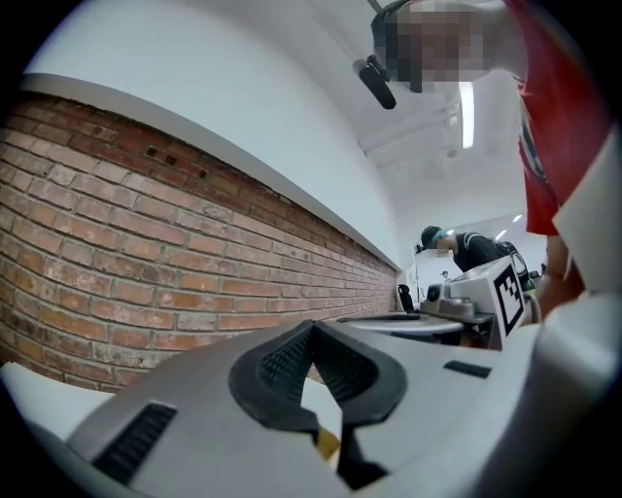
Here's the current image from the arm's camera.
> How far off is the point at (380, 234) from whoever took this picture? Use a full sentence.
The depth of the point at (380, 234) is 1485 millimetres.
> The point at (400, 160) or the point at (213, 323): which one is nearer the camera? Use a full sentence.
Looking at the point at (400, 160) and the point at (213, 323), the camera sits closer to the point at (213, 323).
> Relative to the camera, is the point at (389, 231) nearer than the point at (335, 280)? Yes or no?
No.
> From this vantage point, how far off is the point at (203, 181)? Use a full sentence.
The distance from the camera to the point at (203, 181) comes out to 418 millimetres.
